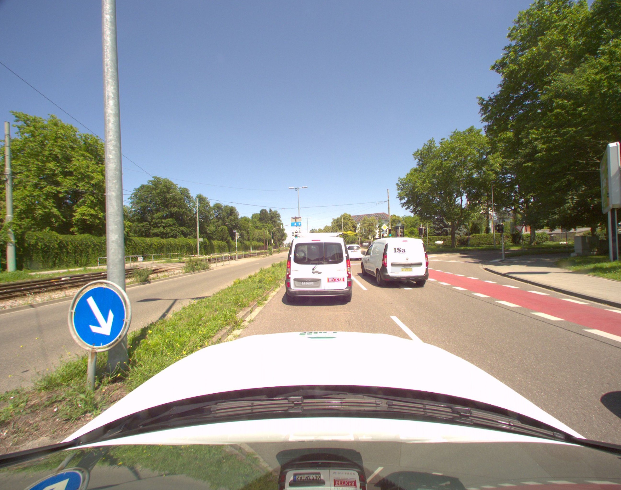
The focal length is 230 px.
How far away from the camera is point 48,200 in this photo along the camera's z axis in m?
23.8

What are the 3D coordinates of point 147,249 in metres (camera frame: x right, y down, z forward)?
(-21.43, 0.77, 29.75)

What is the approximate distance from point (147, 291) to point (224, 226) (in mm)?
52326

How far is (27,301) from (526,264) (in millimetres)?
22557

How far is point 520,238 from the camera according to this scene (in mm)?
51191

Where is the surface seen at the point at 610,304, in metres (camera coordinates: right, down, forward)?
(7.11, 1.45, 5.58)

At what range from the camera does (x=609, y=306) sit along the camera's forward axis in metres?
5.41

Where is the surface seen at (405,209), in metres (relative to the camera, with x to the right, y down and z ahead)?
(17.48, -6.54, 44.74)

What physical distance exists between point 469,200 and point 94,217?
187 ft

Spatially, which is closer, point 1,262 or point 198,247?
point 1,262

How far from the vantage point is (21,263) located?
55.8ft

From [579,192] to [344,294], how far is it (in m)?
18.9

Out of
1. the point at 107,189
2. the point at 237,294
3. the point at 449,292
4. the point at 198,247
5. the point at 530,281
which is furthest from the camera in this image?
the point at 198,247

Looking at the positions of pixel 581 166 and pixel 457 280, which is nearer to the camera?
pixel 457 280

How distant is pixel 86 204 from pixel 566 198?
134 ft

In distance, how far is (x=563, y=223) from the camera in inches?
734

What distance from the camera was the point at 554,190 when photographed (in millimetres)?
17431

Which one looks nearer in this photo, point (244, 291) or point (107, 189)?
point (244, 291)

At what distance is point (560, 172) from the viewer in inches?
671

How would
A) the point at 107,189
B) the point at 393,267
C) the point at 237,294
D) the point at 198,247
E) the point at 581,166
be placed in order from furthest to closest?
the point at 198,247, the point at 107,189, the point at 581,166, the point at 393,267, the point at 237,294

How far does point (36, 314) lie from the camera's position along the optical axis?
596 cm

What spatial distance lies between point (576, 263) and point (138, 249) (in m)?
38.6

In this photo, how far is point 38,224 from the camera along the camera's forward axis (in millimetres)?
24579
